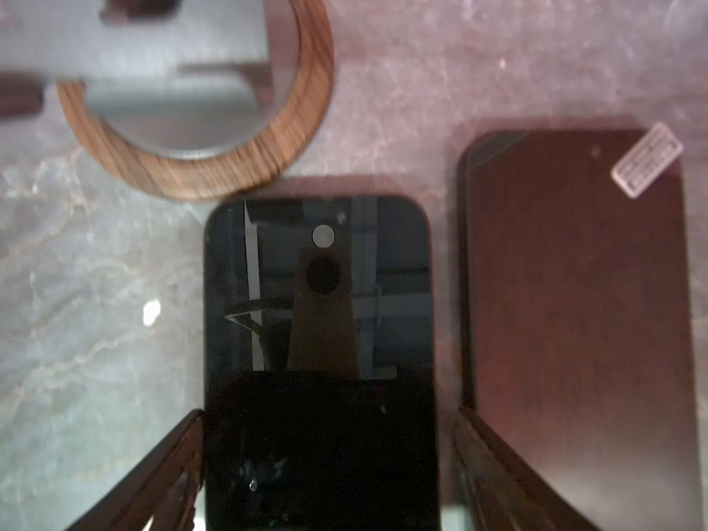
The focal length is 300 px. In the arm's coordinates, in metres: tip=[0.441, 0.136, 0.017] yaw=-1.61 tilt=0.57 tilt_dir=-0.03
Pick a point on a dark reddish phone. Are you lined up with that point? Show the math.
Dark reddish phone: at (574, 322)
Where the gripper would land: (324, 421)
Gap right in the picture ~ 0.081 m
Gap up in the picture ~ 0.030 m
Picture right, in the arm's axes = (cos(yaw), sin(yaw)) = (cos(-1.61), sin(-1.61)) = (-0.039, -0.999)
Picture up, in the arm's axes = (-sin(yaw), cos(yaw)) = (0.999, -0.039)
Move = gap right * picture right + gap up * picture up = 0.081 * (-0.039, -0.999) + 0.030 * (0.999, -0.039) = (0.027, -0.082) m
New position = tip + move = (0.441, 0.136) + (0.027, -0.082) = (0.468, 0.054) m
Length of the move = sqrt(0.027**2 + (-0.082)**2) = 0.086 m
Lined up (within 0.02 m)? 0.086 >= 0.02, so no
